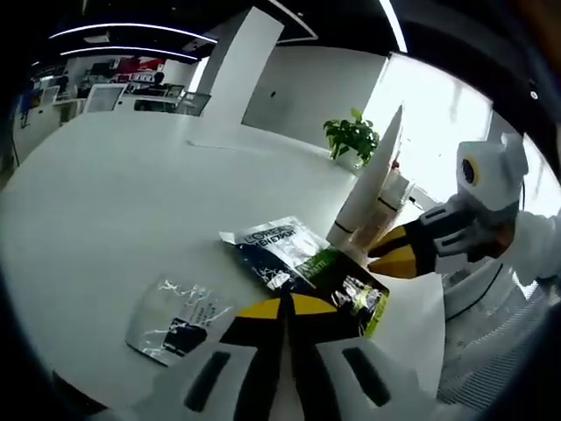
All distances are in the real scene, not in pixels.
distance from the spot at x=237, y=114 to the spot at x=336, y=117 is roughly 154.7 cm
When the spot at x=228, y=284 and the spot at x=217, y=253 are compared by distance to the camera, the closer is the spot at x=228, y=284.
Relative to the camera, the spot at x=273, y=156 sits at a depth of 53.4 cm.
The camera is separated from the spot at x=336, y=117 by 240.9 cm.
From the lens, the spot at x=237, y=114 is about 265.6 cm away.
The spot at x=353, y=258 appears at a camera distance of 21.2 cm.
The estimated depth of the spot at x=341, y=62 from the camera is 217.3 cm.
